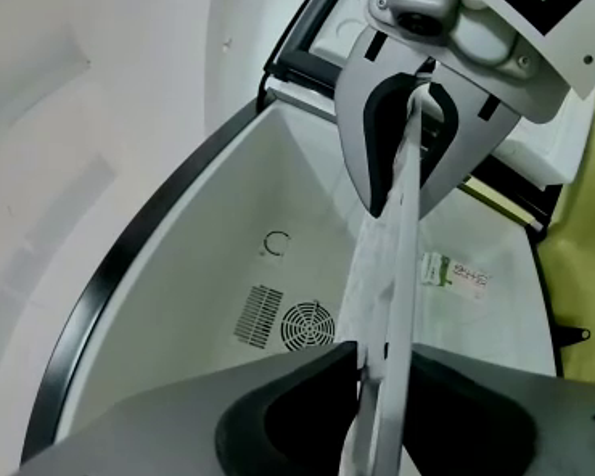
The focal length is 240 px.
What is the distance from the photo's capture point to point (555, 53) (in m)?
0.04

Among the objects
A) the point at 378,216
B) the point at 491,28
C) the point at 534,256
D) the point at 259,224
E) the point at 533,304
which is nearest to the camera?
the point at 491,28

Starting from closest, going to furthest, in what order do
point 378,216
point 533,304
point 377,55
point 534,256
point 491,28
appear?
point 491,28
point 377,55
point 378,216
point 533,304
point 534,256

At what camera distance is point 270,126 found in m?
0.28

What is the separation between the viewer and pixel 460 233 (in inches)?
12.51

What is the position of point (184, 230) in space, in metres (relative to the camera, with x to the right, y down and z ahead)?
(-0.093, -0.005, 0.201)

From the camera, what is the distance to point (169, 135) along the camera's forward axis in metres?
2.14

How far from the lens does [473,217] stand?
29.3cm

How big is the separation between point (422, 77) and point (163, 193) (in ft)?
0.64

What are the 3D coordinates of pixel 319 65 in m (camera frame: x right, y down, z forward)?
(0.014, -0.190, 0.234)

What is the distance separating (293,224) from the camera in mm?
441

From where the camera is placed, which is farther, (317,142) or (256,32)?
(256,32)

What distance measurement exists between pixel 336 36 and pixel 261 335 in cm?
39.8

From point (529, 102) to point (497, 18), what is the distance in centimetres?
4.0

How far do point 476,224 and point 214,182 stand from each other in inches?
13.83

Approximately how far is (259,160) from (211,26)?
1662mm

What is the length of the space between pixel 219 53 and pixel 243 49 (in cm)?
107.3

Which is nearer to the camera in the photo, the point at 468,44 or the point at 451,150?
the point at 468,44

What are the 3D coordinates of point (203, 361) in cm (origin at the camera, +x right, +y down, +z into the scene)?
(-13.1, 16.2, 31.7)

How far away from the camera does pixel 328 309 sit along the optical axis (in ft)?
1.23

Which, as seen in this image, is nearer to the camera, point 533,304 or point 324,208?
point 533,304

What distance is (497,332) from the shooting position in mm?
260

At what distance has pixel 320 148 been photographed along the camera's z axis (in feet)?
1.00
